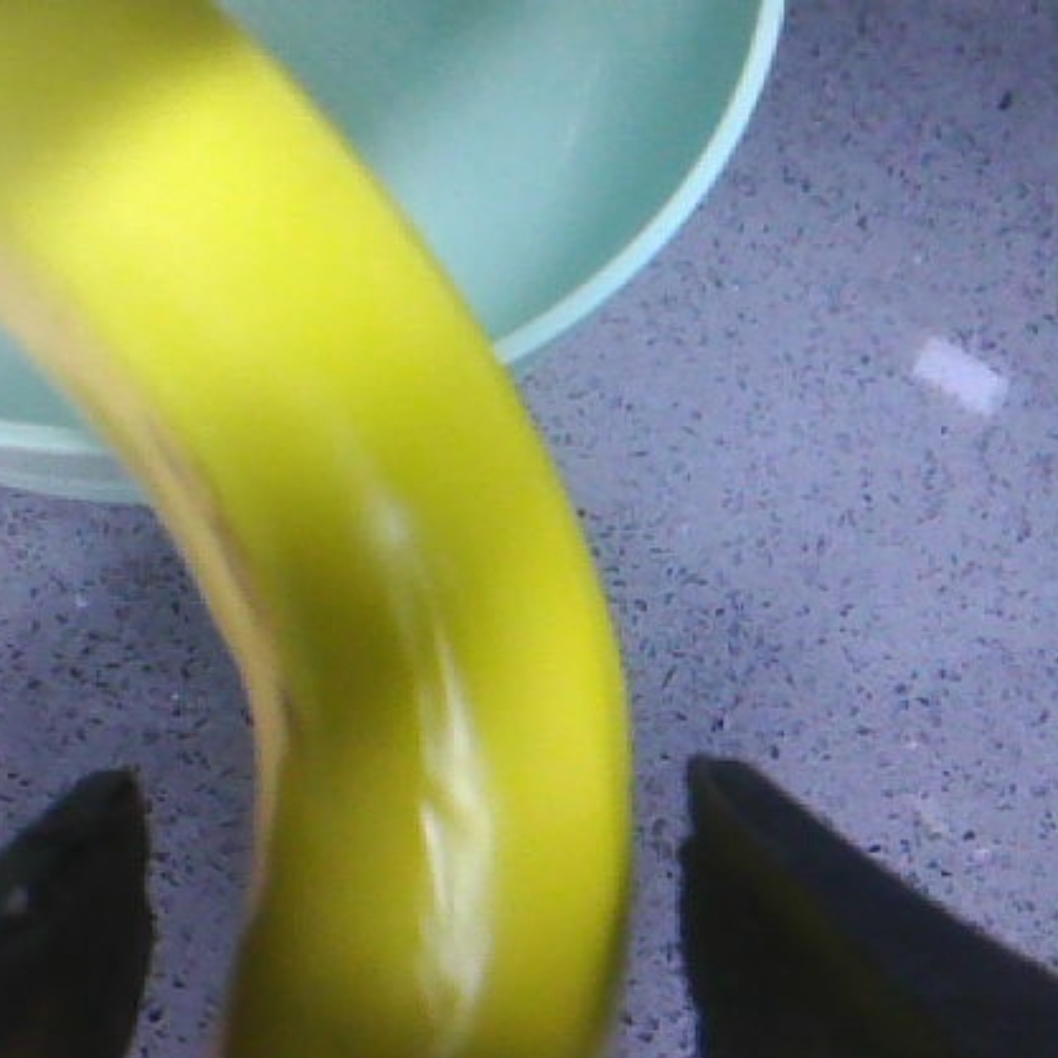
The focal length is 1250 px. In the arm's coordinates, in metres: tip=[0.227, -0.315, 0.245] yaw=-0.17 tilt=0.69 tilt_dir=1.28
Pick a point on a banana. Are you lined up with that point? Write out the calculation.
Banana: pixel (105, 163)
Where the gripper would land, going straight down: (410, 913)
Gap right in the picture ~ -0.029 m
Gap up in the picture ~ 0.048 m
Picture right, in the arm's axes = (cos(yaw), sin(yaw)) = (cos(-0.17), sin(-0.17)) = (0.986, -0.169)
Picture up, in the arm's axes = (-sin(yaw), cos(yaw)) = (0.169, 0.986)
Move = gap right * picture right + gap up * picture up = -0.029 * (0.986, -0.169) + 0.048 * (0.169, 0.986) = (-0.020, 0.052) m
Target = tip + move = (0.227, -0.315) + (-0.020, 0.052) = (0.207, -0.263) m
Length of the move = sqrt((-0.020)**2 + 0.052**2) = 0.056 m
Lined up (within 0.02 m)? 0.056 >= 0.02, so no
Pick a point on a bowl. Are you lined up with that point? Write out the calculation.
Bowl: pixel (546, 138)
Where the gripper would land, going straight down: (410, 913)
Gap right in the picture ~ 0.032 m
Gap up in the picture ~ 0.149 m
Picture right, in the arm's axes = (cos(yaw), sin(yaw)) = (cos(-0.17), sin(-0.17)) = (0.986, -0.169)
Picture up, in the arm's axes = (-sin(yaw), cos(yaw)) = (0.169, 0.986)
Move = gap right * picture right + gap up * picture up = 0.032 * (0.986, -0.169) + 0.149 * (0.169, 0.986) = (0.057, 0.142) m
Target = tip + move = (0.227, -0.315) + (0.057, 0.142) = (0.284, -0.173) m
Length of the move = sqrt(0.057**2 + 0.142**2) = 0.153 m
Lined up (within 0.02 m)? 0.153 >= 0.02, so no
